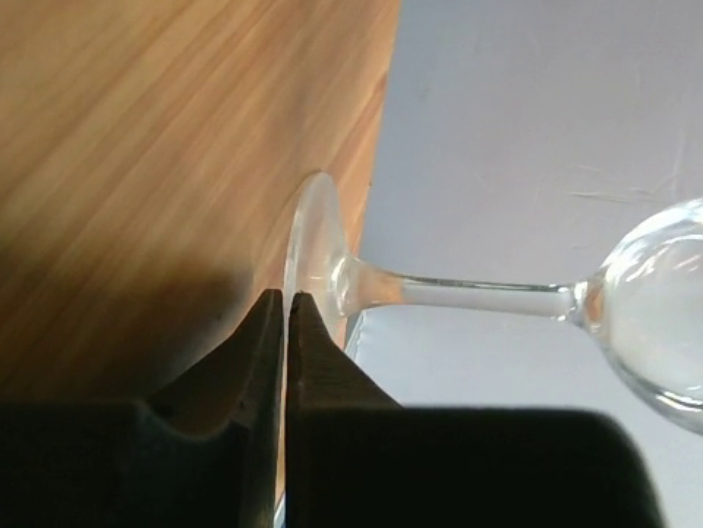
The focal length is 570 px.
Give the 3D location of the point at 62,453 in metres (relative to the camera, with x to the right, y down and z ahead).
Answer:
(-0.016, 0.011, 0.032)

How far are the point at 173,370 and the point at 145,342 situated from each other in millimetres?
19

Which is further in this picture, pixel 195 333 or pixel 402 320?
pixel 402 320

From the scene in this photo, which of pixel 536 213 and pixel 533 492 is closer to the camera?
pixel 533 492

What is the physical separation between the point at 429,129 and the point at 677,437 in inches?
13.19

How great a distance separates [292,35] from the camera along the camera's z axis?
0.381 feet

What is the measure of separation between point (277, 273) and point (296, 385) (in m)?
0.088

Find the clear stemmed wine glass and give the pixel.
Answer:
(690, 314)

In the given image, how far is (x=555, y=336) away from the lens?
44.8 cm

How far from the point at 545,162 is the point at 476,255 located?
0.304 feet

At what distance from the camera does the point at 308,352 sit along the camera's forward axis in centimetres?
10.0

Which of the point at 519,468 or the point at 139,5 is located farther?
the point at 139,5

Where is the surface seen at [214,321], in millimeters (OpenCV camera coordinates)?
(-32, 13, 132)

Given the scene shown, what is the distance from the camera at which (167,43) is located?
73 mm

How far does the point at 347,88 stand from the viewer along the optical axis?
0.176 meters

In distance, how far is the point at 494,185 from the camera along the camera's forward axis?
13.51 inches

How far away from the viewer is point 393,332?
1.747 feet

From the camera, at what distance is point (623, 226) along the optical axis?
334 mm
